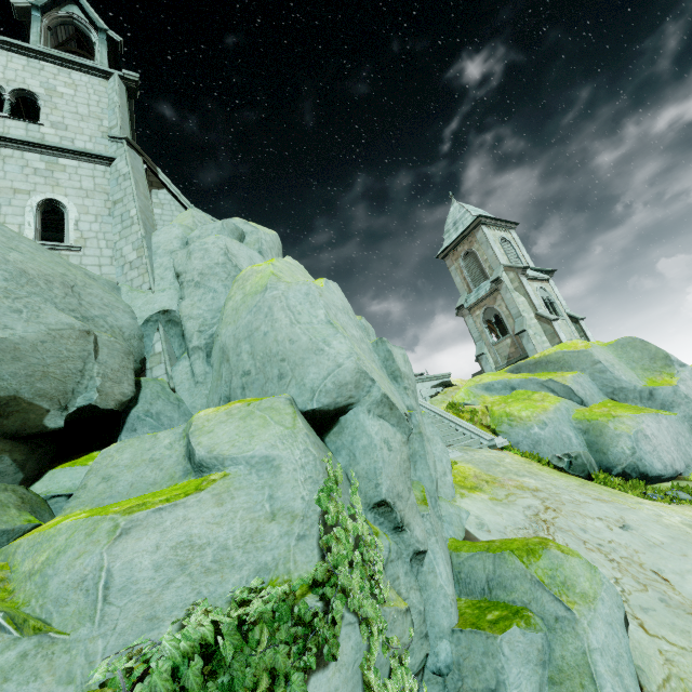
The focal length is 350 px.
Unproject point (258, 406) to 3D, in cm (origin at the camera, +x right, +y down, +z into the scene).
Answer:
(-135, 93, 536)

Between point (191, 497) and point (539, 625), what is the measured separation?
5.86m

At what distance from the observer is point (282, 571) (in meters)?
3.89

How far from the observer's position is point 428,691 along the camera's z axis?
5781mm

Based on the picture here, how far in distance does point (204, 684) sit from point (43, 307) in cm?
653

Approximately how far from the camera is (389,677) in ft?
12.8

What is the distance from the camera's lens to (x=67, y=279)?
8.30 meters

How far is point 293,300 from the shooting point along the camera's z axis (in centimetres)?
679

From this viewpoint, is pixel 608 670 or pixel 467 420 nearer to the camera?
pixel 608 670

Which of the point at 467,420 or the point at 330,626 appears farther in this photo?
the point at 467,420

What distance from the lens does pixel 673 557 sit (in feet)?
23.7

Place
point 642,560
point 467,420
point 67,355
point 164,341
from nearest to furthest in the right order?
point 67,355 → point 642,560 → point 164,341 → point 467,420

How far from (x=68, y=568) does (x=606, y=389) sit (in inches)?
842

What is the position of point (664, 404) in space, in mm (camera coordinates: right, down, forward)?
(14912, 2760, 16203)

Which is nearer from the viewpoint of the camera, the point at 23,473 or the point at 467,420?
the point at 23,473

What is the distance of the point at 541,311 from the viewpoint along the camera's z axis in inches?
1049

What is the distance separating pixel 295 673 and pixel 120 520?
2.25 meters

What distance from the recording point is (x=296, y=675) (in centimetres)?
288

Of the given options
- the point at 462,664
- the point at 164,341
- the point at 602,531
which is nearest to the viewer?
the point at 462,664

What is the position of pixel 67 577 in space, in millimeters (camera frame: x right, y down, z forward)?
(-2680, 2232, 3330)

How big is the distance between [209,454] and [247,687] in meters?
2.51

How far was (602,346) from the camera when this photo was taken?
19219 millimetres

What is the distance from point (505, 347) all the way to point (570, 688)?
25.7 metres
